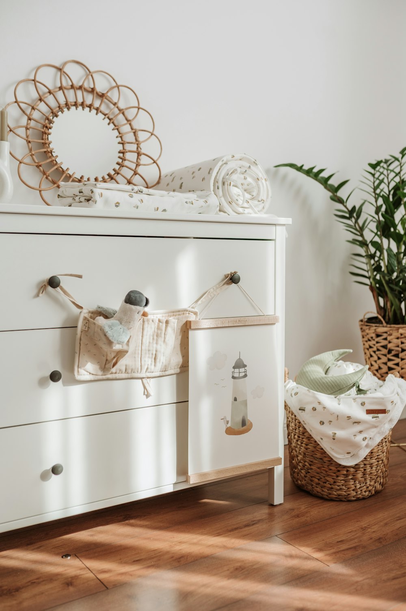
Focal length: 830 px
Please report the distance between the lens and the woven seagrass basket located at (330, 471). 2.57 metres
Wider than 0.69 metres? I mean the woven seagrass basket located at (330, 471). Return a boolean. false
Quick one: depth of the cream fabric tie located at (61, 290)? 2.14 metres
